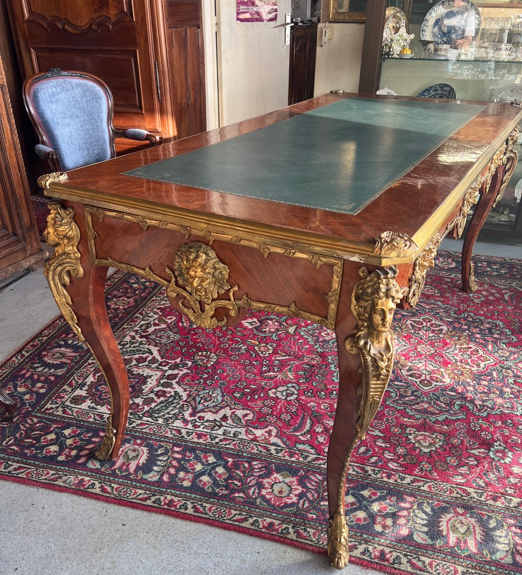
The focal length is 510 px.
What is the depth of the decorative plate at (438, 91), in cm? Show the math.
Endpoints: (416, 95), (456, 97)
Real size ≈ 25.4 cm
Size in the image = √((456 - 416)² + (97 - 95)²) = 40 px
Depth = focal length · real size / size in the image = 510 · 25.4 / 40 = 323.9 cm
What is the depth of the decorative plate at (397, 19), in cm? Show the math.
Endpoints: (394, 6), (394, 35)
Real size ≈ 17.8 cm
Size in the image = 35 - 6 = 29 px
Depth = focal length · real size / size in the image = 510 · 17.8 / 29 = 313.0 cm
